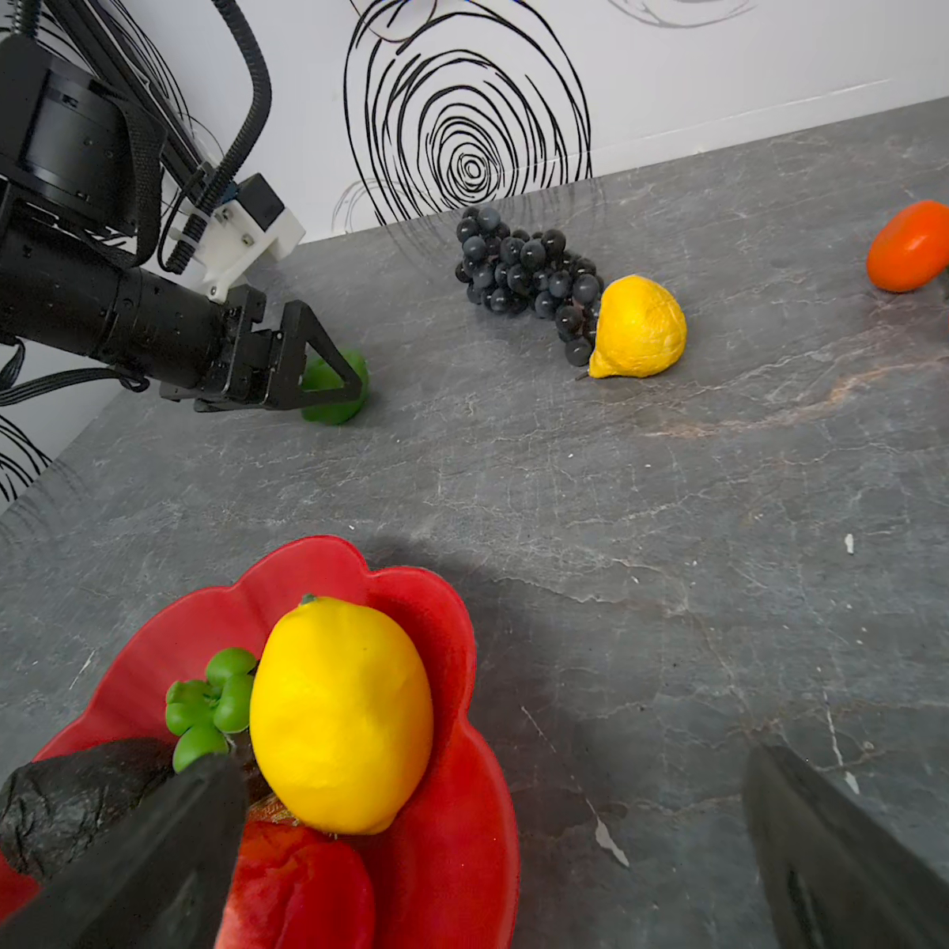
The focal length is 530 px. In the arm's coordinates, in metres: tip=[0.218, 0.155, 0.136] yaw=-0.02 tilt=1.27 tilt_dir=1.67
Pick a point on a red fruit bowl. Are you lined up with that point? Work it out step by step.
Red fruit bowl: pixel (442, 864)
Spot straight below the gripper: (629, 893)
Error right in the picture ~ -0.065 m
Error up in the picture ~ 0.011 m
Picture right, in the arm's axes = (cos(yaw), sin(yaw)) = (cos(-0.02), sin(-0.02)) = (1.000, -0.020)
Picture up, in the arm's axes = (-sin(yaw), cos(yaw)) = (0.020, 1.000)
Move = error right * picture right + error up * picture up = -0.065 * (1.000, -0.020) + 0.011 * (0.020, 1.000) = (-0.065, 0.012) m
Goal = tip + move = (0.218, 0.155) + (-0.065, 0.012) = (0.153, 0.167) m
Distance to move = sqrt((-0.065)**2 + 0.012**2) = 0.066 m
Lined up (within 0.02 m)? 0.066 >= 0.02, so no
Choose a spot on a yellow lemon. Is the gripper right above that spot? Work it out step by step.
Yellow lemon: pixel (342, 716)
Spot straight below the gripper: (629, 893)
Error right in the picture ~ -0.079 m
Error up in the picture ~ 0.043 m
Picture right, in the arm's axes = (cos(yaw), sin(yaw)) = (cos(-0.02), sin(-0.02)) = (1.000, -0.020)
Picture up, in the arm's axes = (-sin(yaw), cos(yaw)) = (0.020, 1.000)
Move = error right * picture right + error up * picture up = -0.079 * (1.000, -0.020) + 0.043 * (0.020, 1.000) = (-0.078, 0.045) m
Goal = tip + move = (0.218, 0.155) + (-0.078, 0.045) = (0.140, 0.200) m
Distance to move = sqrt((-0.078)**2 + 0.045**2) = 0.090 m
Lined up (within 0.02 m)? 0.090 >= 0.02, so no
